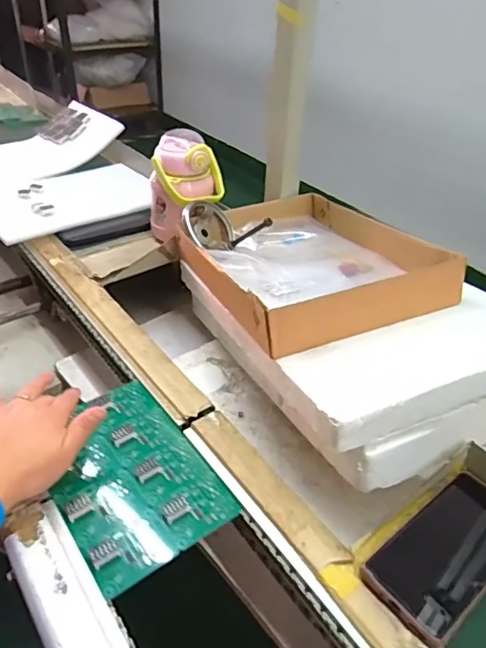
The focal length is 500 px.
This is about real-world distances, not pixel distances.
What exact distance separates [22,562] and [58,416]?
0.125 meters

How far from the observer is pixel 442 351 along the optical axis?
51.2 cm

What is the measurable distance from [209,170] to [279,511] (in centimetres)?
53.6

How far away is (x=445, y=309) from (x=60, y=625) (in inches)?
19.13

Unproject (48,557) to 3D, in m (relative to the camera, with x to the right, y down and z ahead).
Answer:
(-0.160, 0.193, 0.416)

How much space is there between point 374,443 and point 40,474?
29.4 cm

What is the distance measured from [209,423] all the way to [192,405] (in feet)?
0.107

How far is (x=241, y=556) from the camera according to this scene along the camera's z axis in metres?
0.534

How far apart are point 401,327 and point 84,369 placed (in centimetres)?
44.9

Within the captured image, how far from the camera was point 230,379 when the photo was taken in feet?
2.270

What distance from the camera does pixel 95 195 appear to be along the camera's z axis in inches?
50.06

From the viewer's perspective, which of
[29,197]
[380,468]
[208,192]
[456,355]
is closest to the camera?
[380,468]

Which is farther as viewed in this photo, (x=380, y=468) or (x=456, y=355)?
(x=456, y=355)

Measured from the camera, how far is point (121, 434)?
1.717 feet

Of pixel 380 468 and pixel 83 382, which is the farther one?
pixel 83 382

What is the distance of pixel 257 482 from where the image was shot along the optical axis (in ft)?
1.587

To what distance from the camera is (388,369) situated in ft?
1.608

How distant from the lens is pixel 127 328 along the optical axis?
0.653 m

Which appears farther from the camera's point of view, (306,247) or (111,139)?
(111,139)

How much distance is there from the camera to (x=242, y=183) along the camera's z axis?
1214 mm

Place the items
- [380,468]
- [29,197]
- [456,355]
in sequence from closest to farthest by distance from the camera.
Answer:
[380,468]
[456,355]
[29,197]

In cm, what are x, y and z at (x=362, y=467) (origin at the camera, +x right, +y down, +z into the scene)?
(10.8, 12.9, 45.6)

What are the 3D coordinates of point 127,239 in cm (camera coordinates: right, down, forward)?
(-19.6, -14.3, 85.5)
